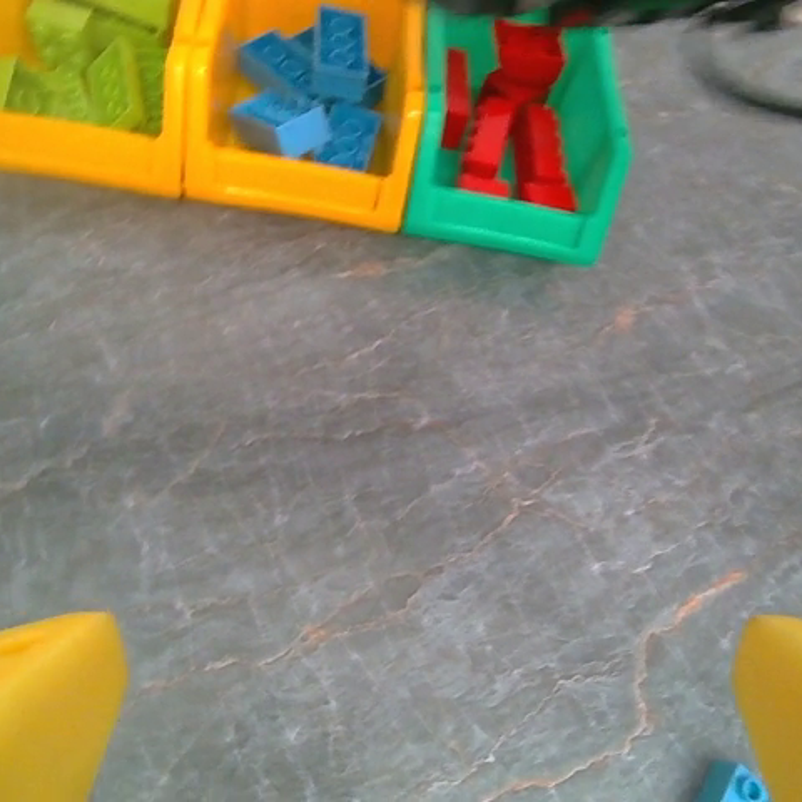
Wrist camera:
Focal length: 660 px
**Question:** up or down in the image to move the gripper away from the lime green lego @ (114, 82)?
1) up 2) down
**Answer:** 2

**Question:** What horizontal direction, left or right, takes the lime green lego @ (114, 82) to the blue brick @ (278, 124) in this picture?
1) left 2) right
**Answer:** 2

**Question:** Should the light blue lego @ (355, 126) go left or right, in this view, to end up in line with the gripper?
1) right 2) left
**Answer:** 1

